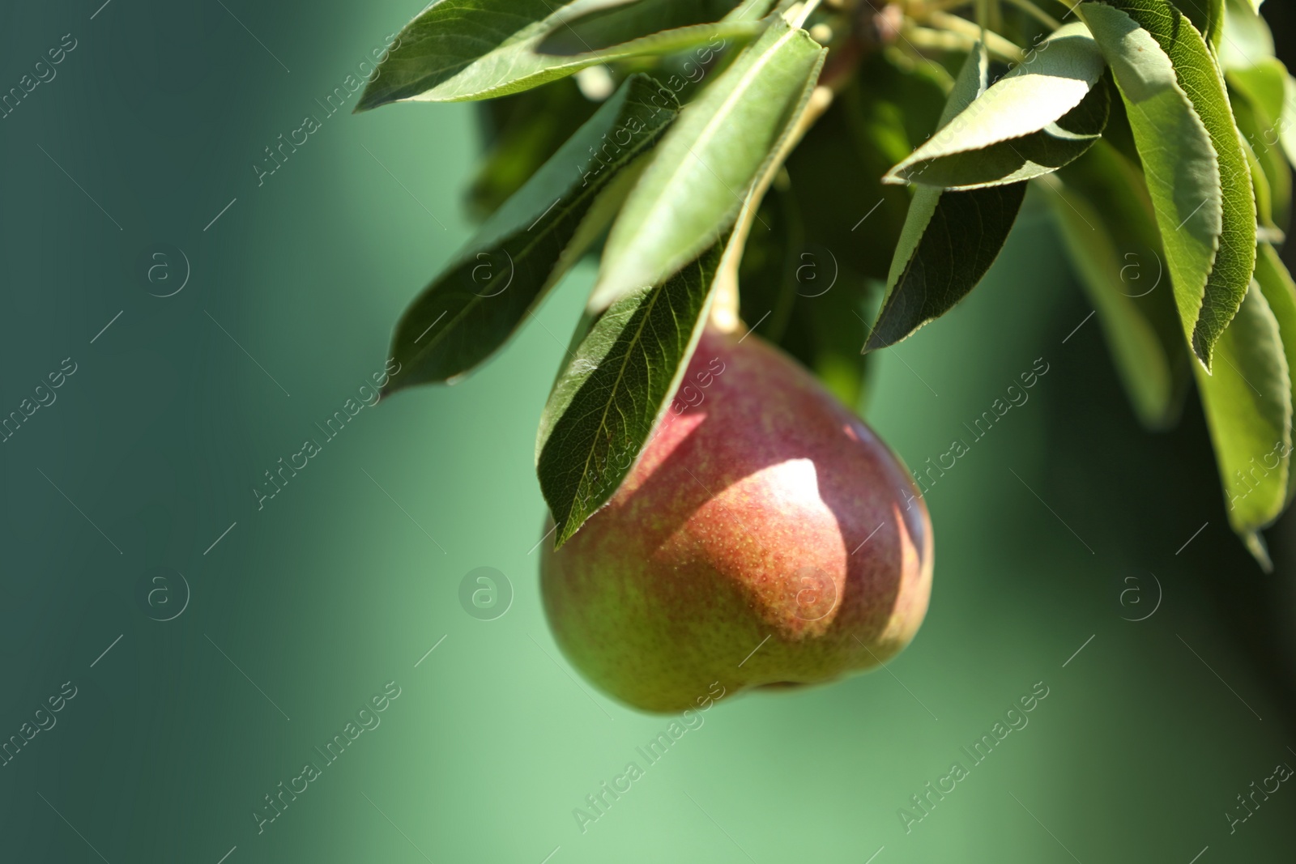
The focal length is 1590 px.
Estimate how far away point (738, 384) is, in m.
0.29
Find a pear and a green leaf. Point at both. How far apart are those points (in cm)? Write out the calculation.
Pear: at (743, 542), depth ≈ 26.7 cm
Green leaf: at (529, 241), depth ≈ 28.1 cm
Difference in the image plane ≈ 6.4 cm
Depth difference = 28.1 − 26.7 = 1.4 cm
Straight-line distance = √(difference in the image plane² + depth difference²) = √(6.4² + 1.4²) = 6.6 cm
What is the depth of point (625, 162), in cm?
27.0
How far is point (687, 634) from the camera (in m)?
0.27
